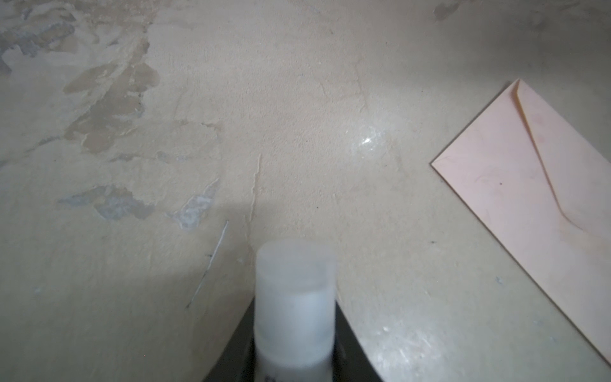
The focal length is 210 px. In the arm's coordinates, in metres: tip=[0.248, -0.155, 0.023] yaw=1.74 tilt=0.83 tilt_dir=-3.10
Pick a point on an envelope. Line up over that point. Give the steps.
Envelope: pixel (529, 175)
Spot straight below the gripper: (291, 308)
Gap right in the picture: about 0.164 m
Gap up in the picture: about 0.068 m
Picture right, in the arm's axes = (cos(yaw), sin(yaw)) = (cos(1.74), sin(1.74)) = (-0.168, 0.986)
Picture up, in the arm's axes = (-sin(yaw), cos(yaw)) = (-0.986, -0.168)
Move = gap right * picture right + gap up * picture up = 0.164 * (-0.168, 0.986) + 0.068 * (-0.986, -0.168) = (-0.095, 0.150) m
Goal = tip + move = (0.248, -0.155) + (-0.095, 0.150) = (0.153, -0.005) m
Distance to move = sqrt((-0.095)^2 + 0.150^2) = 0.178 m
Already lined up (within 0.02 m)? 0.178 >= 0.02, so no
